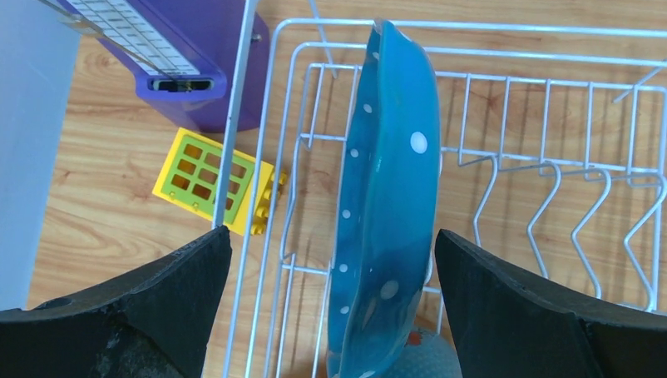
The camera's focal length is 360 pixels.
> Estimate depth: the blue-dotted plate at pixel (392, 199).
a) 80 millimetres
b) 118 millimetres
b) 118 millimetres
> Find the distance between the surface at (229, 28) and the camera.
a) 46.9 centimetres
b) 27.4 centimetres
b) 27.4 centimetres
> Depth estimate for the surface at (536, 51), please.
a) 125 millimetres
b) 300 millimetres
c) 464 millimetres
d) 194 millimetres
b) 300 millimetres
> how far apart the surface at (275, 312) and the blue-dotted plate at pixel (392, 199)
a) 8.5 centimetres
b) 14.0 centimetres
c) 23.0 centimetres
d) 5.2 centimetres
c) 23.0 centimetres
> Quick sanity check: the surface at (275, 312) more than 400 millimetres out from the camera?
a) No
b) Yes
a) No
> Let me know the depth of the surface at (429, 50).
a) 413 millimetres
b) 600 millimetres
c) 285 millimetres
c) 285 millimetres
